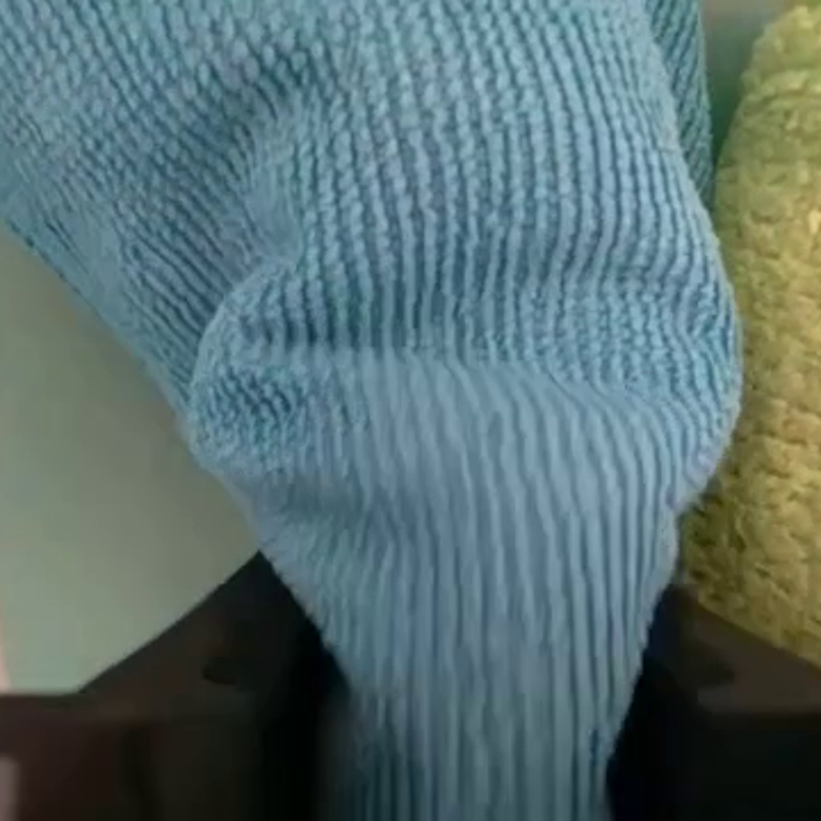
finger alignment to the teal towel seen at (439, 343) (inches): 0.2 left and 1.4 up
